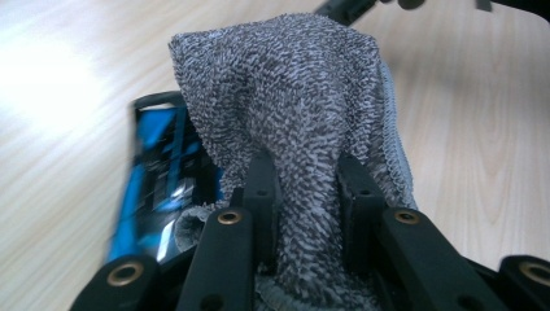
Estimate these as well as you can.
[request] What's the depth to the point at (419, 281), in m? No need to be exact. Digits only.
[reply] 0.05
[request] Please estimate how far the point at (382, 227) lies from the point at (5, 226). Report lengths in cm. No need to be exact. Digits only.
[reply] 21
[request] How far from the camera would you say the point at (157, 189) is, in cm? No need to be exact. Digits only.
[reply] 16
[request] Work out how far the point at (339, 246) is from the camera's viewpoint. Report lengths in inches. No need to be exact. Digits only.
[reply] 3
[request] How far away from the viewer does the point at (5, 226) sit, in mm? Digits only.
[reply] 166
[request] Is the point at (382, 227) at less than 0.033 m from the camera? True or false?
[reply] False.
